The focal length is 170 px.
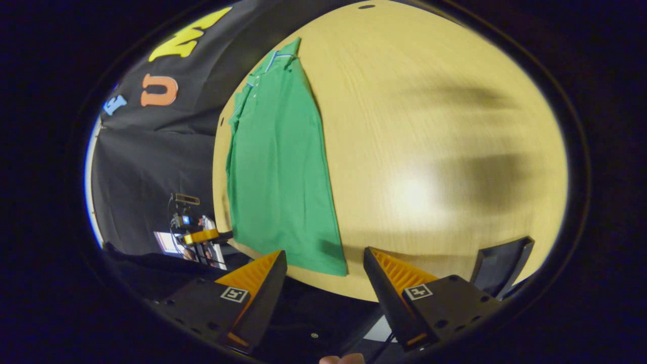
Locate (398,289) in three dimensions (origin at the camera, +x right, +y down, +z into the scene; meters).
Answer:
(0.043, 0.068, 0.068)

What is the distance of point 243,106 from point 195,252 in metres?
0.570

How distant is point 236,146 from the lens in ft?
1.291

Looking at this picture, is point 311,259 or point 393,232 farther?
point 311,259

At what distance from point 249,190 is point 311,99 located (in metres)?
0.235

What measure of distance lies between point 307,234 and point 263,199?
0.408ft

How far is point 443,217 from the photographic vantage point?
9.6cm

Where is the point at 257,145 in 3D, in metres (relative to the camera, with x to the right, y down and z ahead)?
(-0.132, -0.092, 0.294)

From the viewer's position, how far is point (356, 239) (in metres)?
0.147

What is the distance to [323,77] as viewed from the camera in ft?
0.583

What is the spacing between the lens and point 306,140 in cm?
19.4

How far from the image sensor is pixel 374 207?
13.6 cm

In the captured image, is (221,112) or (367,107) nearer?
(367,107)

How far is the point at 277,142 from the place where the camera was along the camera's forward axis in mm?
240

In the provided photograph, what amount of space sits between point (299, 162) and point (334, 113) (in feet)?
0.263

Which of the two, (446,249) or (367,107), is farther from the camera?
(367,107)

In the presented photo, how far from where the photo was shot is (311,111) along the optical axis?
0.187 m
